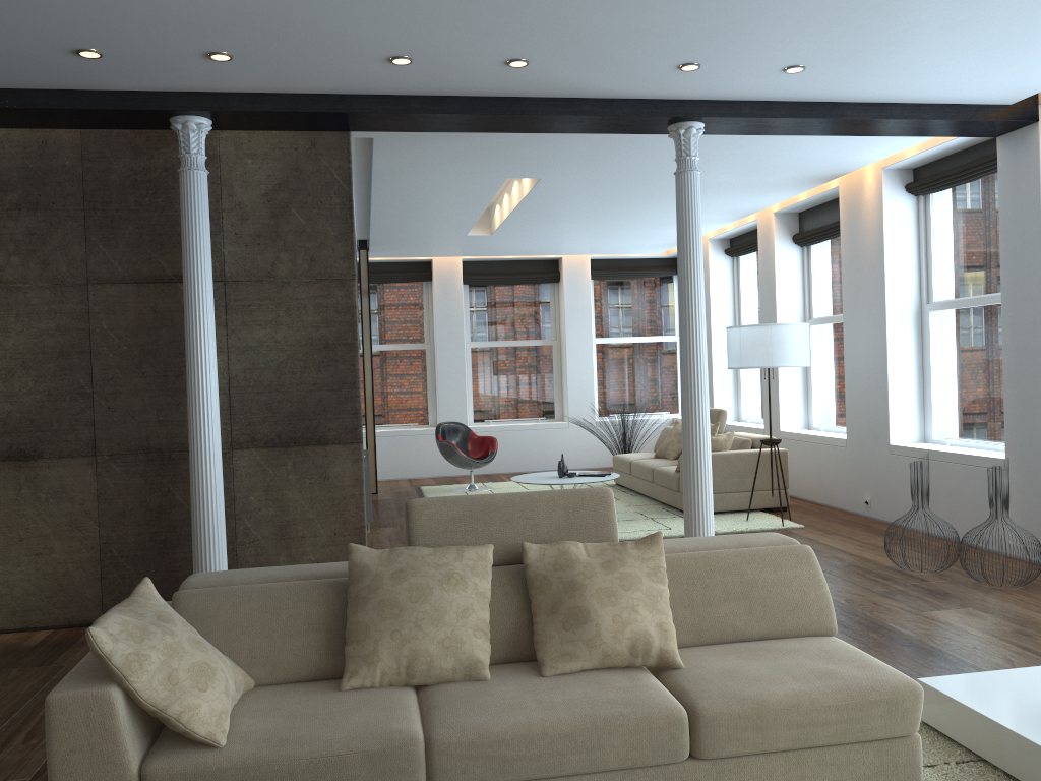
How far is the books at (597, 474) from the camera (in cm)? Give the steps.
Edge pixels: (575, 474), (615, 474)
True span ≈ 37.3 cm
Span in pixels = 615 − 575 = 40 px
Focal length ≈ 900 px
Depth = focal length × true span / span in pixels = 900 × 37.3 / 40 = 839.2 cm
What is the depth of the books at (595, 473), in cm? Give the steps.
Edge pixels: (577, 473), (612, 474)
True span ≈ 33.5 cm
Span in pixels = √((612 − 577)² + (474 − 473)²) = 35 px
Depth = focal length × true span / span in pixels = 900 × 33.5 / 35 = 861.4 cm
